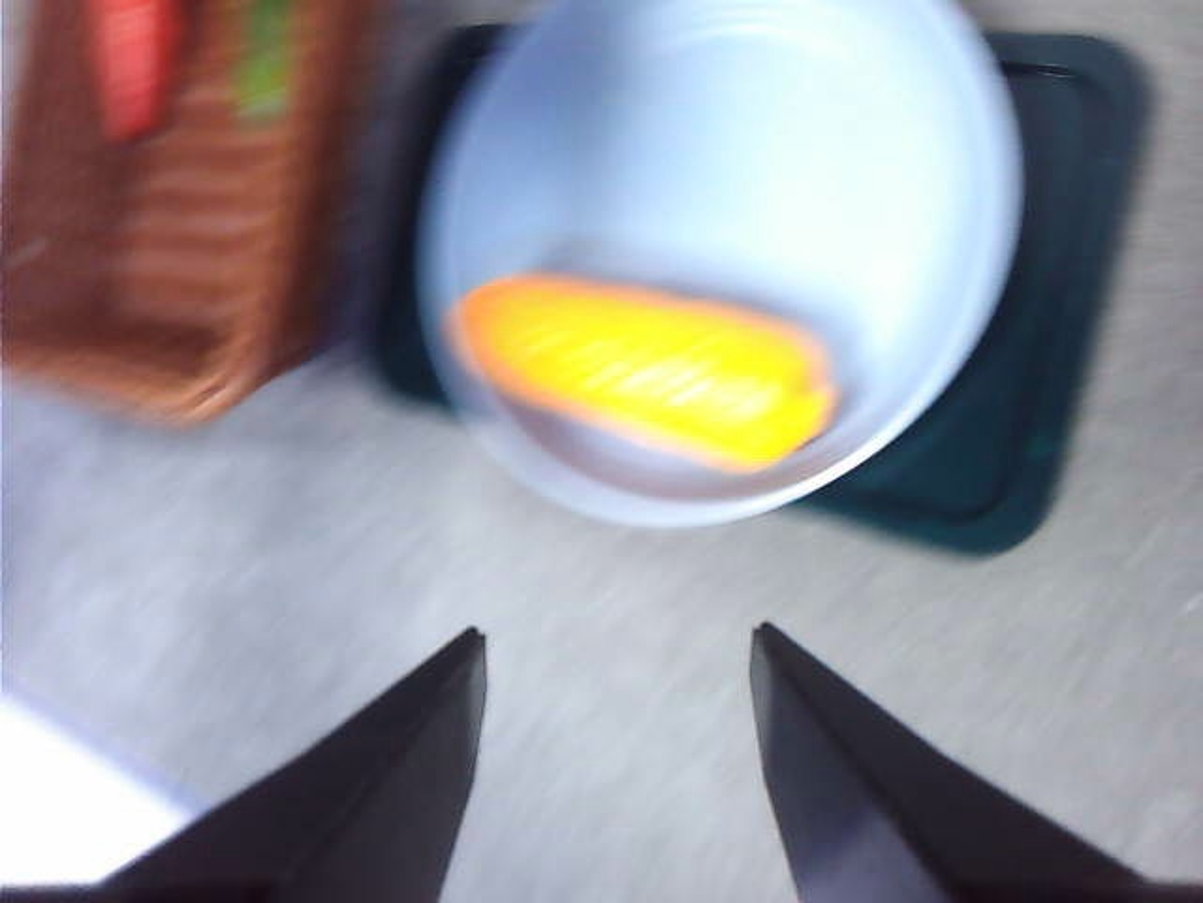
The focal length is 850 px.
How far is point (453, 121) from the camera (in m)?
0.360
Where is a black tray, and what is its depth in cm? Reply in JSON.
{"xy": [967, 480], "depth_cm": 26.1}
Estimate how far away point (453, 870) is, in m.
0.325
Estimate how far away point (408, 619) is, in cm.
34.8
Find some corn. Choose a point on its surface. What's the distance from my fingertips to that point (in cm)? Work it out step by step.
Where the fingertips would meet: pixel (623, 652), depth ≈ 12.3 cm
Corn: pixel (717, 384), depth ≈ 25.3 cm
Forward = object depth - fingertip depth = 25.3 - 12.3 = 13.0 cm
Right of the fingertips ≈ 2.9 cm
Down from the fingertips ≈ -4.9 cm
Total distance = sqrt(forward^2 + right^2 + down^2) = sqrt(13.0^2 + 2.9^2 + (-4.9)^2) = 14.2 cm
